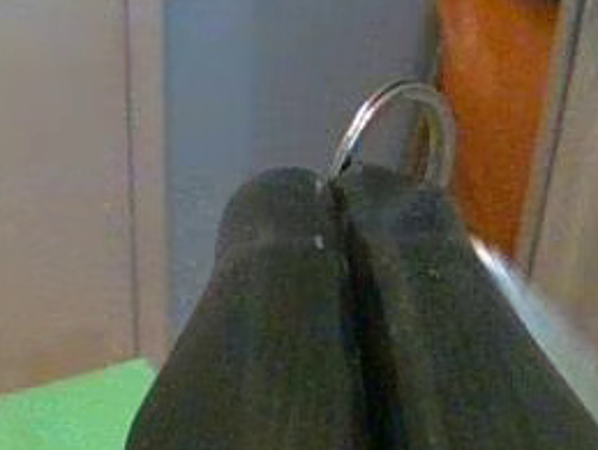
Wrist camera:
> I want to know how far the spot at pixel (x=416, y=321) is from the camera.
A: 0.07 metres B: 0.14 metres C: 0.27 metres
A: 0.07 metres
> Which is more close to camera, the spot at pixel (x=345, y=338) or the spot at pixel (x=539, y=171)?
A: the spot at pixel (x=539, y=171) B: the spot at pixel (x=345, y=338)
B: the spot at pixel (x=345, y=338)
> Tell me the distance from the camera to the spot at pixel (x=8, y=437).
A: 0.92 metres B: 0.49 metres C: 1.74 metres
B: 0.49 metres
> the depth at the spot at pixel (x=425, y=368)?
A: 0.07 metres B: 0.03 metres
A: 0.07 metres
